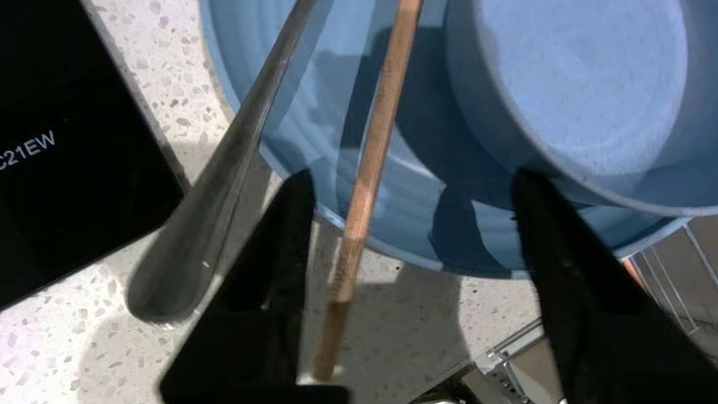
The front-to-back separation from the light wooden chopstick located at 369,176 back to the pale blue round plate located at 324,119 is 3 cm.
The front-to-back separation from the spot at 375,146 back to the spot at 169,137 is 4 cm.
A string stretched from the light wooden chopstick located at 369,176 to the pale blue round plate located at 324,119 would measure 4 cm.
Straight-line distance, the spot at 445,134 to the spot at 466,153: 1 cm.
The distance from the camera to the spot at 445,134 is 15 cm.
